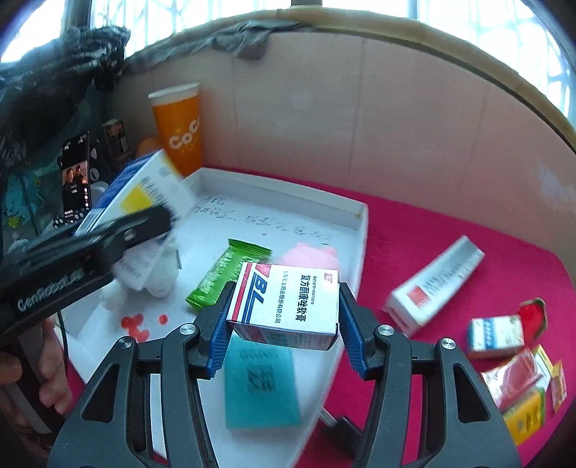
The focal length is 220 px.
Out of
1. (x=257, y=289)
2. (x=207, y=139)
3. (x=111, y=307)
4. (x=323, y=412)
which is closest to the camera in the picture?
(x=257, y=289)

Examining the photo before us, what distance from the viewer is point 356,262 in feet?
0.653

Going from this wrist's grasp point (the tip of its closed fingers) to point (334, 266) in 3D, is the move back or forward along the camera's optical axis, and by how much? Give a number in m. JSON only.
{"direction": "forward", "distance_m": 0.058}

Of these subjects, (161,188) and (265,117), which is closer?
(161,188)

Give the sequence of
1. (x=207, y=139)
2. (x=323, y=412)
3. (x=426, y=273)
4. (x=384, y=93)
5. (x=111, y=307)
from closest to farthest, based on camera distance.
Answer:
(x=323, y=412) → (x=111, y=307) → (x=426, y=273) → (x=384, y=93) → (x=207, y=139)

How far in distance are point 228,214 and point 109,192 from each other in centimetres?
18.7

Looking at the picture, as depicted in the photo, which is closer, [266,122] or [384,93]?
[384,93]

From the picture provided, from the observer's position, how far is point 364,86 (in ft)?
0.791

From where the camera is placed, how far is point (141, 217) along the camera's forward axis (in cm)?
10.7

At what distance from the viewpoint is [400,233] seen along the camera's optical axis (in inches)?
11.04

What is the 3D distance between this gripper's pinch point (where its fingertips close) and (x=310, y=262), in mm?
60

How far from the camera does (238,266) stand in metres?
0.216

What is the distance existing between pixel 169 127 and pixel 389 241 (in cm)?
36.0

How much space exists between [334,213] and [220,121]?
0.827ft

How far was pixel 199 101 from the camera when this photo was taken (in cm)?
29.3

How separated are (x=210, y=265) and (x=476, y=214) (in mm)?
435

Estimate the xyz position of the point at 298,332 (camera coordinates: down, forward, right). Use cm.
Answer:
(3.9, 8.5, 0.5)

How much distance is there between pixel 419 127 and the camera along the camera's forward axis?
249 millimetres

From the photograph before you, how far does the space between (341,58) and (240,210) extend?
259mm

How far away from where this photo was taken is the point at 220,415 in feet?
0.406

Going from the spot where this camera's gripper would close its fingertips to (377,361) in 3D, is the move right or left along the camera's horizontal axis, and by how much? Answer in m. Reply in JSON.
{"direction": "right", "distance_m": 0.031}

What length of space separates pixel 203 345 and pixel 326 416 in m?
0.113

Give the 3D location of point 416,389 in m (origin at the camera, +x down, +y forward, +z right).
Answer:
(0.134, 0.134, 0.114)

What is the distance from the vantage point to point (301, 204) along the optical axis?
11.33 inches

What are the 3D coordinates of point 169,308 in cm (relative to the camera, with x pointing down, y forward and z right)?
(7.1, 19.0, -11.4)

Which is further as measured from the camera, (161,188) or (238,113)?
(238,113)

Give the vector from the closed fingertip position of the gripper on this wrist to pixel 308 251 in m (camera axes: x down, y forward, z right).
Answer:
(-0.023, 0.065, 0.019)
